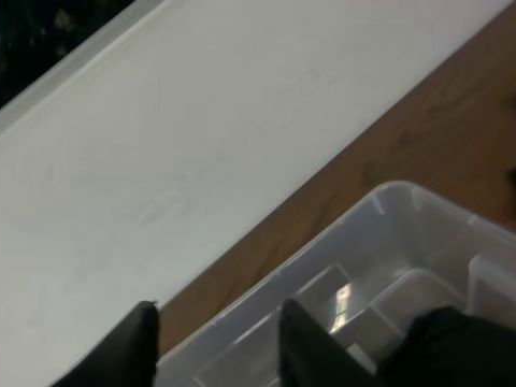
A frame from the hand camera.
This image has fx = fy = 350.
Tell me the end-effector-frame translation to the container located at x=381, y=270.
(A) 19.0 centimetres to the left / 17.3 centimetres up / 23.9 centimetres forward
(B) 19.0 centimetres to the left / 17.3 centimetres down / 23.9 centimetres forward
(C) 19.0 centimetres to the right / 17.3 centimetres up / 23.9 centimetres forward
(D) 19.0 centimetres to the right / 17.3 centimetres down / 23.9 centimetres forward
D
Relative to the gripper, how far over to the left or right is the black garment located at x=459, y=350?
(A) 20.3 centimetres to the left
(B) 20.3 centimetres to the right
B
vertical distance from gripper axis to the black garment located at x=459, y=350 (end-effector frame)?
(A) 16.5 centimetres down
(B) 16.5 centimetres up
A
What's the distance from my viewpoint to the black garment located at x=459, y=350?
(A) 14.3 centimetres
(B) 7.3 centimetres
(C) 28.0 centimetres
C
